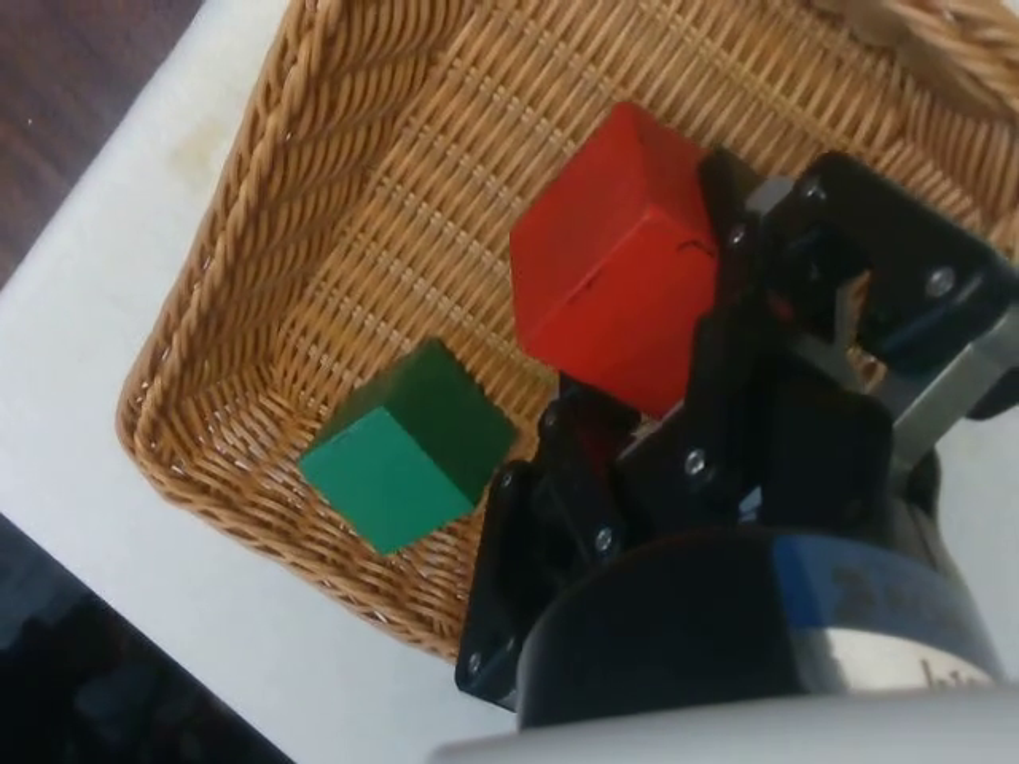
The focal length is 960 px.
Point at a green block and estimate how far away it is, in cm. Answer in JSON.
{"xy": [408, 452], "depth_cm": 32.7}
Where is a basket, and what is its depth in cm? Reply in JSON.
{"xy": [408, 123], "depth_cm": 32.4}
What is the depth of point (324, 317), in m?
0.373
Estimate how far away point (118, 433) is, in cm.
36.4
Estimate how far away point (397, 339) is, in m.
0.367
